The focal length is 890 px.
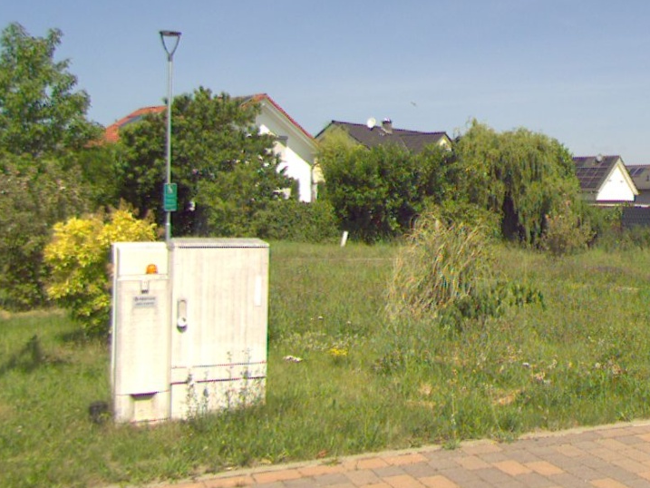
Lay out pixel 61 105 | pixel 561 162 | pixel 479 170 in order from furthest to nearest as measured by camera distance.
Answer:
pixel 561 162 > pixel 479 170 > pixel 61 105

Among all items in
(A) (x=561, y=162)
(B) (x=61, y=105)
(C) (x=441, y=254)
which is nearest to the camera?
(C) (x=441, y=254)

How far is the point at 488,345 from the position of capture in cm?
803

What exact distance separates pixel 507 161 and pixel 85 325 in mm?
38957

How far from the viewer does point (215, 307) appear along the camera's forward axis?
19.3 ft

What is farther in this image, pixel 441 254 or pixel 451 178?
pixel 451 178

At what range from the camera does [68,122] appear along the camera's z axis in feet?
53.6

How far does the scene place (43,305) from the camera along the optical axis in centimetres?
1077

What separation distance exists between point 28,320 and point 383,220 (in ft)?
110

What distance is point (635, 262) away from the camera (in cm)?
1937

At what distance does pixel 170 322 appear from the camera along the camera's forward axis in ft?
19.1

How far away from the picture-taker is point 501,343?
7214mm

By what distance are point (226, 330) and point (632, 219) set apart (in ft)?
137

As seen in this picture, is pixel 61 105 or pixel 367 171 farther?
pixel 367 171

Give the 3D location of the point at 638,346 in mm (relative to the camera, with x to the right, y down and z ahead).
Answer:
(2901, 936, 7972)

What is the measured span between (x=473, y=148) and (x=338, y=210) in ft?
32.9

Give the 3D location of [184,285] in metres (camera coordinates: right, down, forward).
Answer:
(-0.83, 0.24, 5.82)

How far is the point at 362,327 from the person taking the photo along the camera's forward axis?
9.02m

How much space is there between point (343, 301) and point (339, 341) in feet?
10.2

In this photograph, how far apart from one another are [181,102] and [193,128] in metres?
1.07

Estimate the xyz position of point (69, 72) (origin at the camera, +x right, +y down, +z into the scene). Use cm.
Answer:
(-459, -307, 1753)

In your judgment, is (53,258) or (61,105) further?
(61,105)

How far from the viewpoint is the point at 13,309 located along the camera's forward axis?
11020 mm
